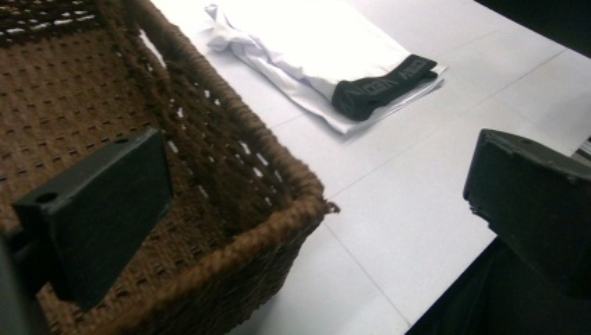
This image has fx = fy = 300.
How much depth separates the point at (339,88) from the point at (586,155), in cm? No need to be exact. 5 centimeters.
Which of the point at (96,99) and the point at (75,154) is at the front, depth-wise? The point at (75,154).
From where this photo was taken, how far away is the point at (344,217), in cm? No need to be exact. 25 centimeters.
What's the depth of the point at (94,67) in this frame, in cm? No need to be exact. 31 centimeters.
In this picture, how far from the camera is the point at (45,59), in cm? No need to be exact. 30 centimeters.
